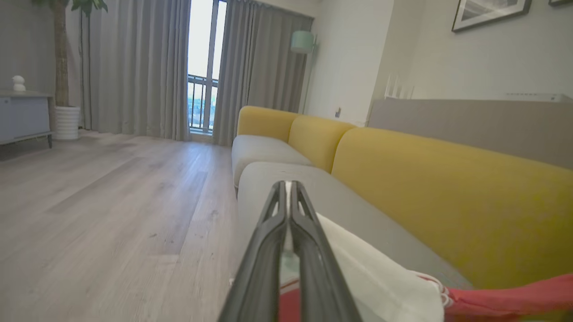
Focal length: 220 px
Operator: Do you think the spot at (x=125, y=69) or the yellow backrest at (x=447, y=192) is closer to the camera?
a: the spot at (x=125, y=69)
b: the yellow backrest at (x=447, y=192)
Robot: b: the yellow backrest at (x=447, y=192)
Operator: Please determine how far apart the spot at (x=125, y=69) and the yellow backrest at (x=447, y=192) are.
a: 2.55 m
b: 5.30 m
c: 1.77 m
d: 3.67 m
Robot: d: 3.67 m
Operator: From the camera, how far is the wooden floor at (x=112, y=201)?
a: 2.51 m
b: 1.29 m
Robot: b: 1.29 m
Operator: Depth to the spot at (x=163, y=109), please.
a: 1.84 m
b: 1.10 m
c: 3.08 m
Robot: c: 3.08 m
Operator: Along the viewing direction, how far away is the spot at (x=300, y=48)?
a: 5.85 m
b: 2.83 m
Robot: b: 2.83 m
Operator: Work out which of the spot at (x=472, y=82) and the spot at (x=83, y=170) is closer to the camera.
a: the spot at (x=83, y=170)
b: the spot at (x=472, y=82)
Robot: b: the spot at (x=472, y=82)
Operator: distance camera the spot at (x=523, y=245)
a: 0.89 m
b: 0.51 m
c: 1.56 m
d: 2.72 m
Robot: b: 0.51 m
